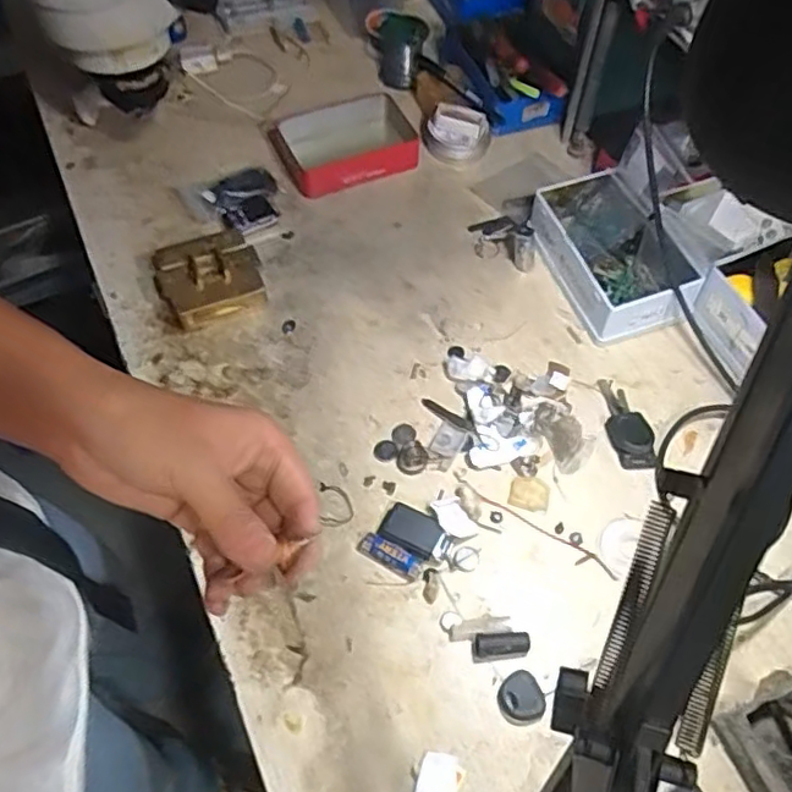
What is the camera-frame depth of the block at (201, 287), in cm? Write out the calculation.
Edges: (157, 293), (260, 264)
Physical size parallel to the image plane: about 9.7 cm
Size in pixels = sqrt((260 - 157)^2 + (293 - 264)^2) = 107 px
Focal length: about 710 px
Distance from the camera = focal length * physical size / size in pixels = 710 * 9.7 / 107 = 64.4 cm
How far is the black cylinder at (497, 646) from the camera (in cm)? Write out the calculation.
Edges: (471, 648), (530, 644)
Physical size parallel to the image plane: about 4.3 cm
Size in pixels = sqrt((530 - 471)^2 + (648 - 644)^2) = 59 px
Distance from the camera = focal length * physical size / size in pixels = 710 * 4.3 / 59 = 51.7 cm
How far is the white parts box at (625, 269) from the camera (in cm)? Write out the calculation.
Edges: (568, 181), (658, 328)
Physical size parallel to the image plane: about 16.2 cm
Size in pixels = sqrt((658 - 568)^2 + (328 - 181)^2) = 172 px
Distance from the camera = focal length * physical size / size in pixels = 710 * 16.2 / 172 = 66.9 cm
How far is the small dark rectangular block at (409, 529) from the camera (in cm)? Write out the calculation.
Edges: (384, 514), (446, 550)
Physical size parallel to the image plane: about 5.4 cm
Size in pixels = sqrt((446 - 384)^2 + (550 - 514)^2) = 72 px
Distance from the camera = focal length * physical size / size in pixels = 710 * 5.4 / 72 = 53.3 cm
